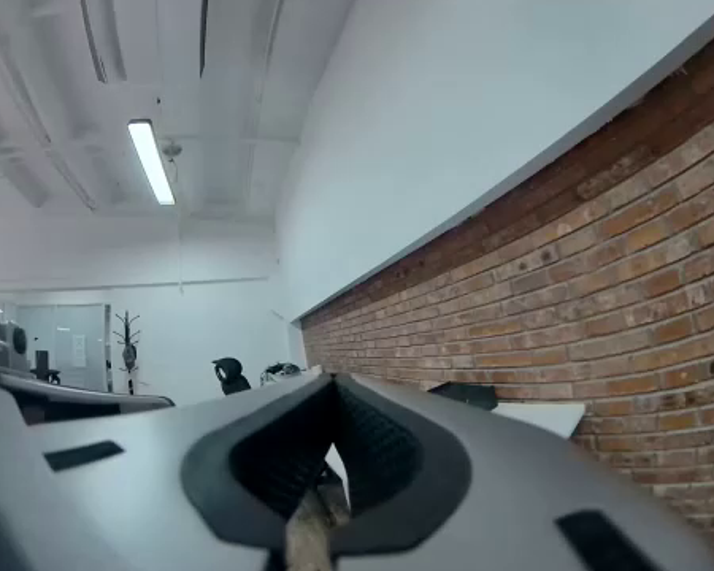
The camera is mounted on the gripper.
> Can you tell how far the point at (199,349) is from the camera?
Somewhere near 2.766 metres.
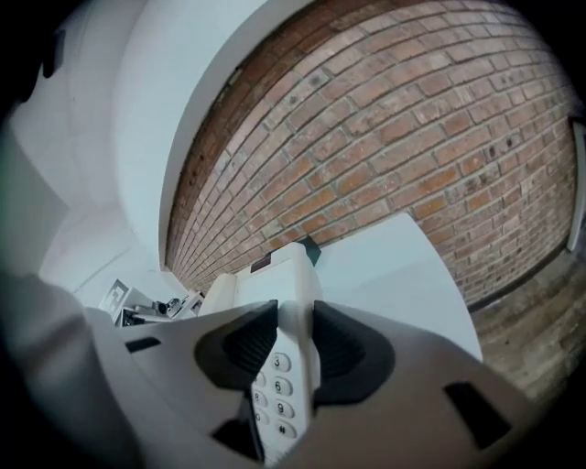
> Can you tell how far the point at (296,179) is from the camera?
Somewhere near 0.438 metres.
